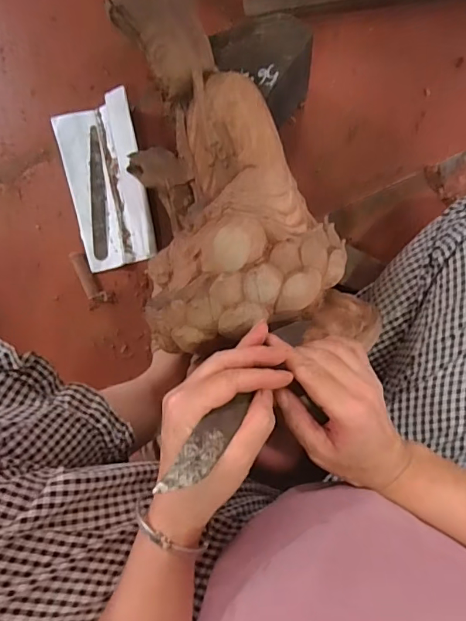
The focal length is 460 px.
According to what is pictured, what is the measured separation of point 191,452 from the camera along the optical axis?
295 millimetres

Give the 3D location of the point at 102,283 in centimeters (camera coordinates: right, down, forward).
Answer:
(-17.7, -3.7, 63.1)

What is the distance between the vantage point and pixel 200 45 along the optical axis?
1.412 feet

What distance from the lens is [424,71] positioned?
57.4 centimetres

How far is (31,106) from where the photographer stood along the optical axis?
639mm

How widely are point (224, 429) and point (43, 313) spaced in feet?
1.417

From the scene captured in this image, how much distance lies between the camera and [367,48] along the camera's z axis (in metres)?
0.584

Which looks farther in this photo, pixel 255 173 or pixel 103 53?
pixel 103 53

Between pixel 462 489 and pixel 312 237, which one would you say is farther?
pixel 312 237

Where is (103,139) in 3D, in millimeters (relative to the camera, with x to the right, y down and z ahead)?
(-174, -229, 624)

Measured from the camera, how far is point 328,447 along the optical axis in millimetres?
353

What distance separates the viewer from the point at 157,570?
0.983 feet

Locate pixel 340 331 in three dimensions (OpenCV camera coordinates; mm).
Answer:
(97, 19, 415)

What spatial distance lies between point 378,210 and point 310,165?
10.4 cm

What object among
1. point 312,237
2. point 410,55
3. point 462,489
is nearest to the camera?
point 462,489

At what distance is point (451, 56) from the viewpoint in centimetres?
57.1

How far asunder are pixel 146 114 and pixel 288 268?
0.362 meters

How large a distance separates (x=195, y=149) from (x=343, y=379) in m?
0.266

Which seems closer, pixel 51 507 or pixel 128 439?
pixel 51 507

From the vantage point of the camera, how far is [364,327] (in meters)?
0.421

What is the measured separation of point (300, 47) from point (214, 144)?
13.2 centimetres

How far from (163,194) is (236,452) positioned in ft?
0.985

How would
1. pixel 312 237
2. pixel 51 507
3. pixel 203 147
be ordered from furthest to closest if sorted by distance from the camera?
1. pixel 203 147
2. pixel 312 237
3. pixel 51 507
